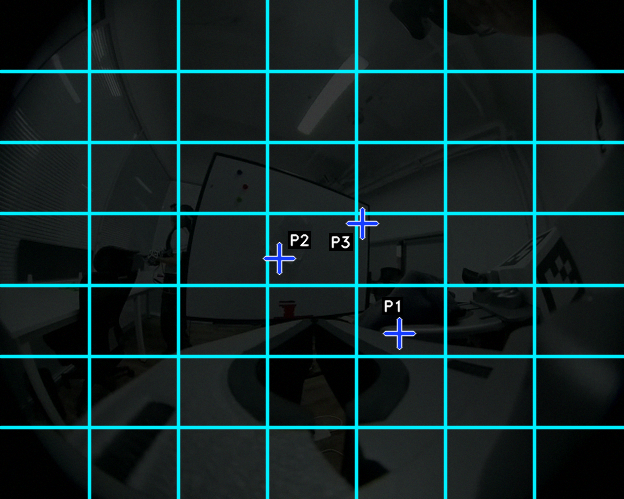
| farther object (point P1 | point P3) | point P3 |
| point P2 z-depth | 809 millimeters |
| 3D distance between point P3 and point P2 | 738 millimeters |
